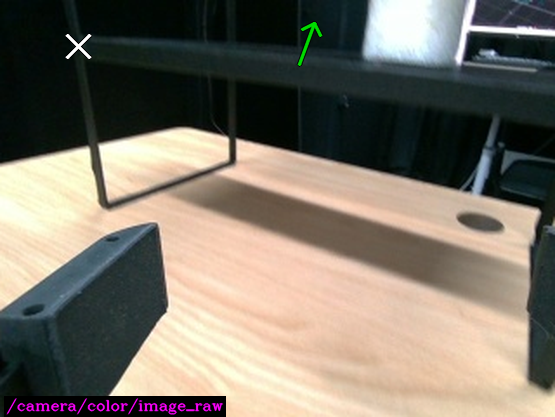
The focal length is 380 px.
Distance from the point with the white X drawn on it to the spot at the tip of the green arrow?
Around 1.19 metres.

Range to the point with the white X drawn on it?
Around 0.35 metres.

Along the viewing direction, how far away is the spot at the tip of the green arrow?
Around 1.36 metres.

